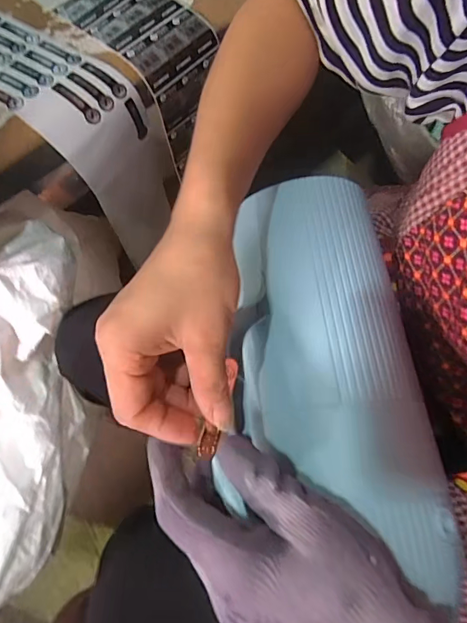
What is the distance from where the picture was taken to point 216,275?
0.22 m

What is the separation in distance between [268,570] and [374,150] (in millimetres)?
1076

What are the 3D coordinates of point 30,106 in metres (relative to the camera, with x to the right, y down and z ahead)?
(-0.188, -0.190, 0.350)

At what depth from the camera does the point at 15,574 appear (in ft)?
1.41

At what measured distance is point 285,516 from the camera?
228mm

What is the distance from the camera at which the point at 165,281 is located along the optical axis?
218 mm

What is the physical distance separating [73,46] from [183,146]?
164 millimetres

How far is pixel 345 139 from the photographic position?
3.408ft

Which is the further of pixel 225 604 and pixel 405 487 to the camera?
pixel 405 487

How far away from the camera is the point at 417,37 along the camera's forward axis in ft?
0.81

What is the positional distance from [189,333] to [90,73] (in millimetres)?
304

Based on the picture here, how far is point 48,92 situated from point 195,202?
0.24 m

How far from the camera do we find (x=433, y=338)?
35.3cm

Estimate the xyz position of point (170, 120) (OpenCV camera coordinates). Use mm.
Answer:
(-71, -217, 435)

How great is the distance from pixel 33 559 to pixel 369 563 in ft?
1.16

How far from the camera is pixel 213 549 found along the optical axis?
22.4 centimetres

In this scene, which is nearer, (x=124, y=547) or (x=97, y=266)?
(x=124, y=547)

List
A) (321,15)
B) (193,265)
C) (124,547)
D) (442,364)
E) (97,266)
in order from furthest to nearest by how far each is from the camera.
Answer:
(97,266) → (124,547) → (442,364) → (321,15) → (193,265)

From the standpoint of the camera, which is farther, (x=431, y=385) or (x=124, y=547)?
(x=124, y=547)

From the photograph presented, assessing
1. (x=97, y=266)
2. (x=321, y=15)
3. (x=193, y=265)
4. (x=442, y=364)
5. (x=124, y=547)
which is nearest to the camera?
(x=193, y=265)

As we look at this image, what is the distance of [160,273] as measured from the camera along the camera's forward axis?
0.720 ft

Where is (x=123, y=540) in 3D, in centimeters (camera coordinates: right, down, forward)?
(-9.5, 18.7, 40.1)

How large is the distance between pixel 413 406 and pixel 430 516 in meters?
0.06
